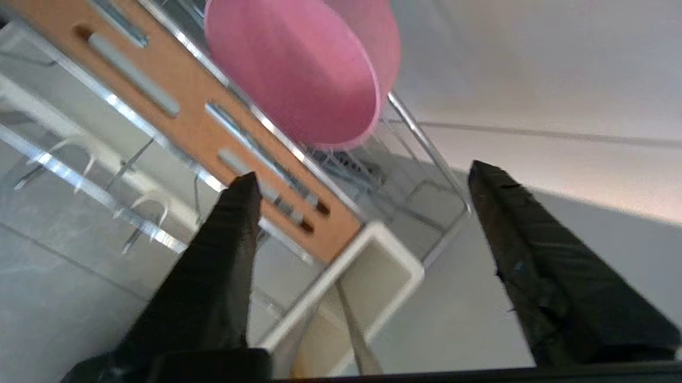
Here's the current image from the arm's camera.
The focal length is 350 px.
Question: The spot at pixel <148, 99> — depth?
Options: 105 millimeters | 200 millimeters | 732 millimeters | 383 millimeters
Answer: 200 millimeters

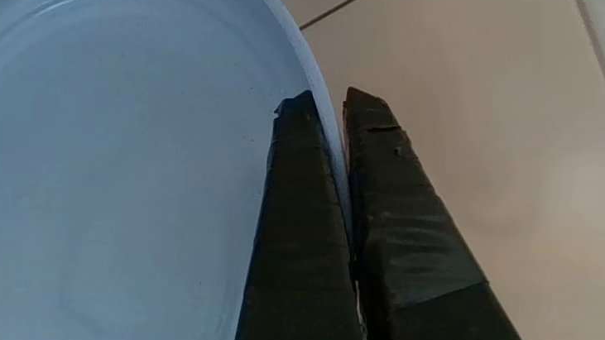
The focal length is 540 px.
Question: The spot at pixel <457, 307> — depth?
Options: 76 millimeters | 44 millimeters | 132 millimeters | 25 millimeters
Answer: 76 millimeters

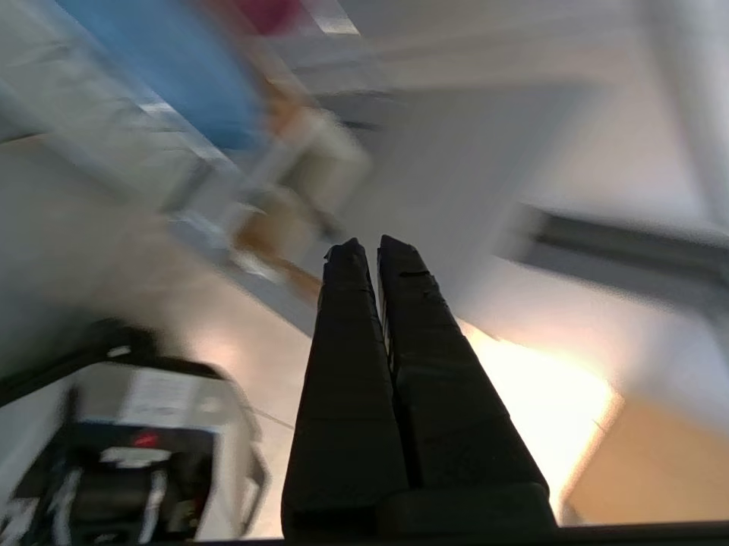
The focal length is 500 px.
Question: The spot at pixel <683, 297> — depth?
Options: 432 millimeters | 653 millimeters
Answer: 653 millimeters

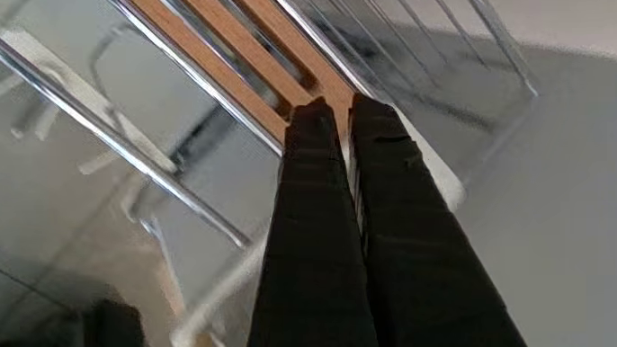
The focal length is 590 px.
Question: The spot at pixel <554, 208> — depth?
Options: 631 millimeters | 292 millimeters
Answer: 292 millimeters

